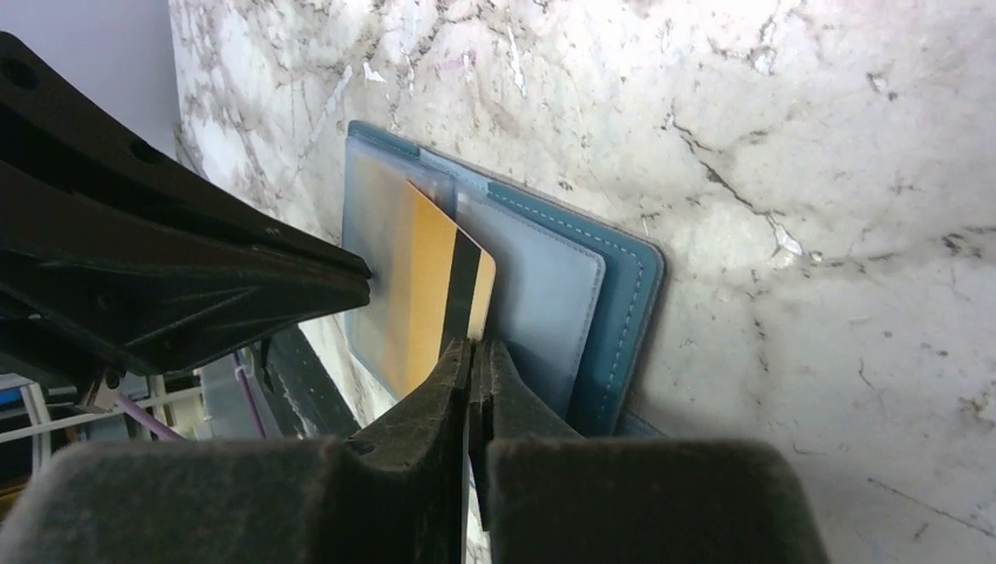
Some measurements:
the depth move for the blue cover at (x=634, y=259) to reach the tan-gold credit card at (x=430, y=264), relative to the camera, is farther
The sideways direction that takes the gripper toward the tan-gold credit card at (x=430, y=264) is left.
Moving the blue cover at (x=634, y=259) over to the tan-gold credit card at (x=430, y=264) requires a horizontal shift in the frame to the left.
